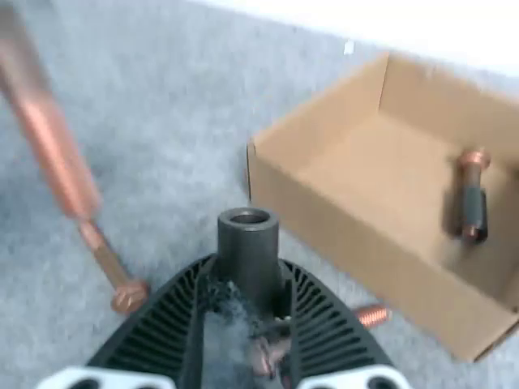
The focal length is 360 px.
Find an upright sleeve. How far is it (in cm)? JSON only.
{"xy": [249, 235], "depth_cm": 10.9}
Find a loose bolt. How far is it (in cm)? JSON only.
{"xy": [122, 287], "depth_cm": 18.5}
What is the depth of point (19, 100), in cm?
7.1
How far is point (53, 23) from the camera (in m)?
0.43
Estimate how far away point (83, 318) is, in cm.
18.7
